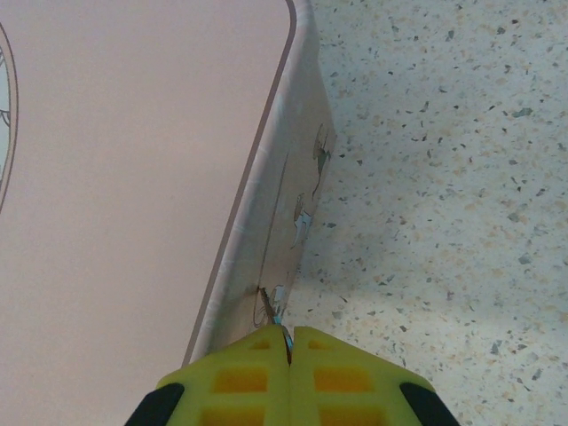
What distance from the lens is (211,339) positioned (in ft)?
0.244

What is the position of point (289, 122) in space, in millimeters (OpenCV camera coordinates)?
(1, -22, 83)

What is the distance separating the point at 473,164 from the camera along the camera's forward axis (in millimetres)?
145

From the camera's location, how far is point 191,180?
76 mm

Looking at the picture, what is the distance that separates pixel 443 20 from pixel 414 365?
0.152 metres

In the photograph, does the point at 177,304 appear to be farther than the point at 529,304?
No

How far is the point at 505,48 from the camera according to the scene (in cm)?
14.8

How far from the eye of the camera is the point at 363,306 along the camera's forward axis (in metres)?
0.149

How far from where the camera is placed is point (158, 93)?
0.080 m

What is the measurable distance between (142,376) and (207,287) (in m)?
0.025

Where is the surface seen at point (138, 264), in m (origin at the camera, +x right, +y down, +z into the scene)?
(-0.033, 0.011, 0.077)

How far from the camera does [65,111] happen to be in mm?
85

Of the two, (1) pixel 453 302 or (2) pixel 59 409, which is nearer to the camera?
(2) pixel 59 409

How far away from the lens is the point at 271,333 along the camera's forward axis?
0.086m

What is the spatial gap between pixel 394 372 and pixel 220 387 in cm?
3.4

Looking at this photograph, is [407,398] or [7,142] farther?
[7,142]

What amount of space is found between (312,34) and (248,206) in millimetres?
42

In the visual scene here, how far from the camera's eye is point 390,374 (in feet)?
0.216

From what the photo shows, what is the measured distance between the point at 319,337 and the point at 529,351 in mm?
101

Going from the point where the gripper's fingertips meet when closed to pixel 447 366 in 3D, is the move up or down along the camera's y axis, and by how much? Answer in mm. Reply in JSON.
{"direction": "down", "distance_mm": 26}

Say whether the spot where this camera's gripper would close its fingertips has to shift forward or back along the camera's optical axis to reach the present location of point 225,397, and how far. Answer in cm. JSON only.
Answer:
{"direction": "back", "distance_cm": 3.3}

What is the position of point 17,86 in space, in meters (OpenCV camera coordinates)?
(-0.070, -0.034, 0.090)

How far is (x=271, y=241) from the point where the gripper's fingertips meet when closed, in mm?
28

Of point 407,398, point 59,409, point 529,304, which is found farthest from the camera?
point 529,304

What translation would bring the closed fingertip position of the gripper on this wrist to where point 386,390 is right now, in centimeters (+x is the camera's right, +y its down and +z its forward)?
(1.6, -0.4, -3.2)

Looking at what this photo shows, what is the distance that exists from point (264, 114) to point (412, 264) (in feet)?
0.334

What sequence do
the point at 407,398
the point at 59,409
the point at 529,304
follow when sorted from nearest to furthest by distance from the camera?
1. the point at 407,398
2. the point at 59,409
3. the point at 529,304
